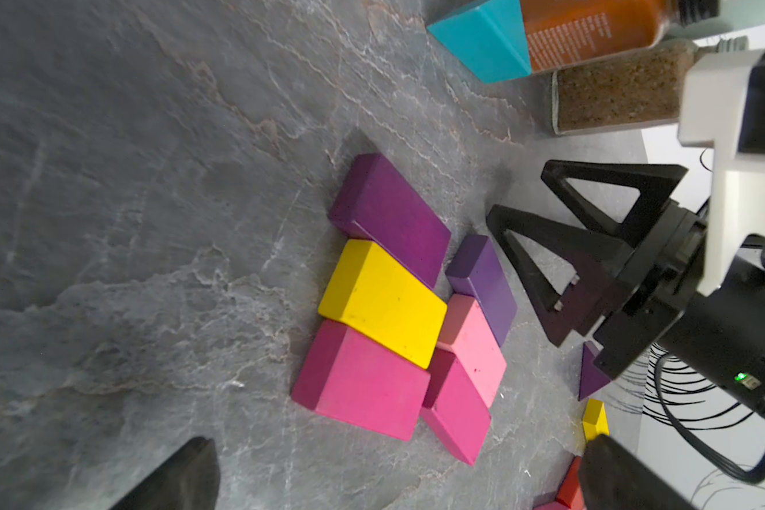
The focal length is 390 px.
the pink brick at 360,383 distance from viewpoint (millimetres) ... 144
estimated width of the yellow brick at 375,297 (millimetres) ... 29
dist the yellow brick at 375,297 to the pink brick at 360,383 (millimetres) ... 30
